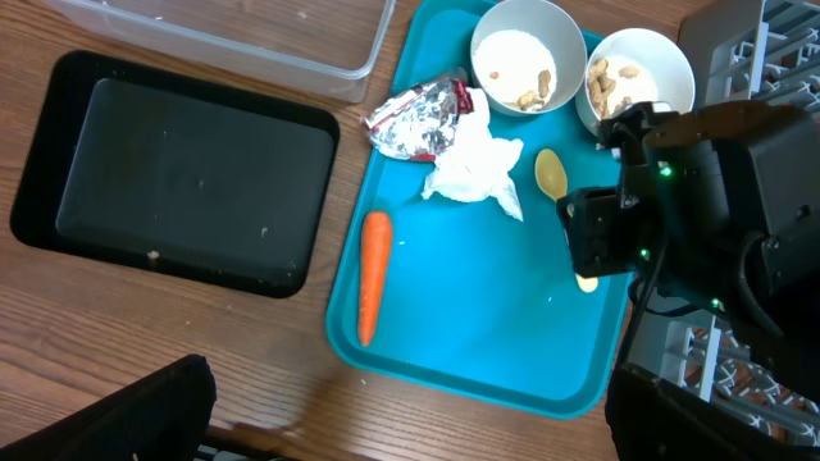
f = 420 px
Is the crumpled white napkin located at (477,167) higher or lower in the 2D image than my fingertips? Higher
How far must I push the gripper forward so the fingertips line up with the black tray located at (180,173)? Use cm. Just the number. 33.1
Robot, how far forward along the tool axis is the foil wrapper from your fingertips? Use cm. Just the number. 34.9
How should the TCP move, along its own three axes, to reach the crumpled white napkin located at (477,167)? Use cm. right 6.7, down 5.5, forward 33.7
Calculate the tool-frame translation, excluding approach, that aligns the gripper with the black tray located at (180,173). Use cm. left 23.5, down 5.9
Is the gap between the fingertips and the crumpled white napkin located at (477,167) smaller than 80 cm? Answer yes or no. Yes
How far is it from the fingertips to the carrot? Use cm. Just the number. 31.9
